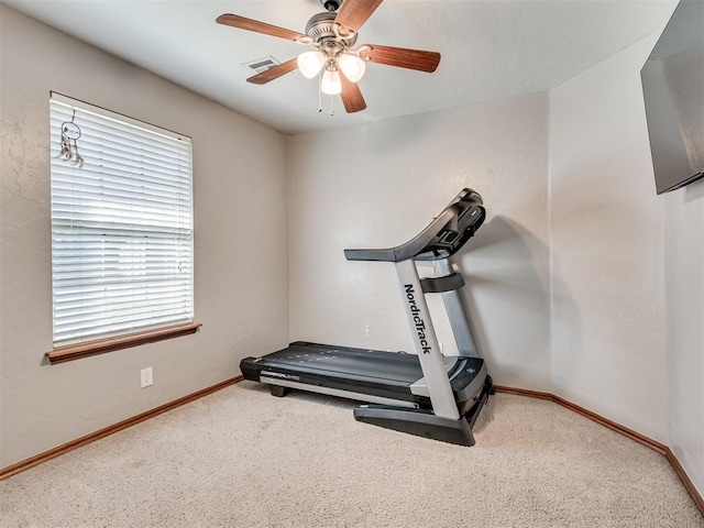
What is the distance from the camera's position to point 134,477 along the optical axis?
5.72 feet

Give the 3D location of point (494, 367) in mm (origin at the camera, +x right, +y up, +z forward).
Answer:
(1147, -837, 2842)

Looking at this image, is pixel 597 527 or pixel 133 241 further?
pixel 133 241

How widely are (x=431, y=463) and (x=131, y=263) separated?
2.19 meters

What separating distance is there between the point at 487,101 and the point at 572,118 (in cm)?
64

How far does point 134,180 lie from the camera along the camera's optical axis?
2340 millimetres

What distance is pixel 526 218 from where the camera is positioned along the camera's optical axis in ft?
8.95

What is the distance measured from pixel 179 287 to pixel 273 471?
4.97ft

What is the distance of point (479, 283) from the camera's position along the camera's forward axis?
288 centimetres

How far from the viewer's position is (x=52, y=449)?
192cm

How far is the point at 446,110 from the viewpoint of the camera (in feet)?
9.75

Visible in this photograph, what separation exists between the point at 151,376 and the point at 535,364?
2.80 metres

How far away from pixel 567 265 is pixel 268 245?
2548 mm

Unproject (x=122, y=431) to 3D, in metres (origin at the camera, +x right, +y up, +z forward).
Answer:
(-1.43, -1.05, 2.20)

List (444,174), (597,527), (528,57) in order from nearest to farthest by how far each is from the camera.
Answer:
(597,527) < (528,57) < (444,174)

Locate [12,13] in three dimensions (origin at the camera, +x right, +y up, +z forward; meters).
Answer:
(-1.71, 1.26, 1.78)

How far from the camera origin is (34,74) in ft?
6.12

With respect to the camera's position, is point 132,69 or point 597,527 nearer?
point 597,527

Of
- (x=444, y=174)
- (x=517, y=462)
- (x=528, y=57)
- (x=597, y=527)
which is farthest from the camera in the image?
(x=444, y=174)

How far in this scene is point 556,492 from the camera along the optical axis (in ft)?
5.29

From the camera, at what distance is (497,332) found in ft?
9.26

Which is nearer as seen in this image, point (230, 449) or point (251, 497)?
point (251, 497)

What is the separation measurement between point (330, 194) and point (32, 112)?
7.28 ft
